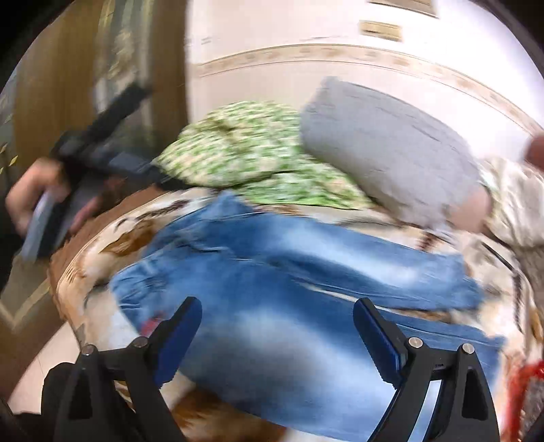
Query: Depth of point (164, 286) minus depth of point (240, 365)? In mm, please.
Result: 63 mm
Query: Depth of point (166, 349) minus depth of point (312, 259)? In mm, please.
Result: -257 mm
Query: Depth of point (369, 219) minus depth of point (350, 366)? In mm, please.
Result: 289 mm
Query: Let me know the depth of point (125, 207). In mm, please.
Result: 512 mm
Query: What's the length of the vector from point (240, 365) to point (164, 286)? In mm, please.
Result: 153 mm
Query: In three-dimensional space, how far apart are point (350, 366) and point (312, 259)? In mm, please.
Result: 173 mm
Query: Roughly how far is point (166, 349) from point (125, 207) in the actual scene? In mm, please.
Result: 623 mm
